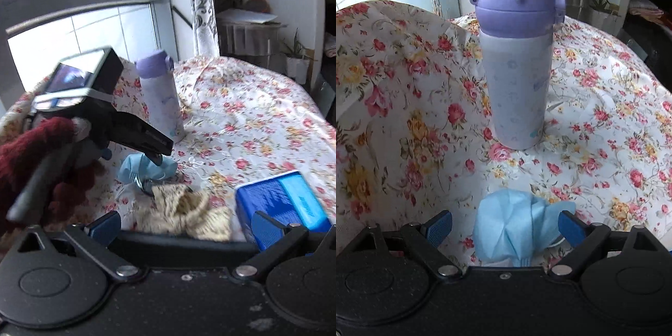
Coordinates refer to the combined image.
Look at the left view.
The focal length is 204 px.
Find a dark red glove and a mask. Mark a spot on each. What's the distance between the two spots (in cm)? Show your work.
Dark red glove: pixel (19, 169), depth: about 11.9 cm
Mask: pixel (139, 169), depth: about 29.0 cm
Offset across the image: about 6.2 cm
Depth offset = 29.0 - 11.9 = 17.1 cm
Distance = sqrt(offset across the image^2 + depth offset^2) = sqrt(6.2^2 + 17.1^2) = 18.2 cm
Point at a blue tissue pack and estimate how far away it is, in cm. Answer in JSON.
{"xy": [281, 198], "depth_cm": 20.6}
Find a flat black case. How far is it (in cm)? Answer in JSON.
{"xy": [183, 247], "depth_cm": 18.2}
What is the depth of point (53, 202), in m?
0.14
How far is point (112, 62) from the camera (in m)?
0.17
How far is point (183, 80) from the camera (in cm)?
54.2
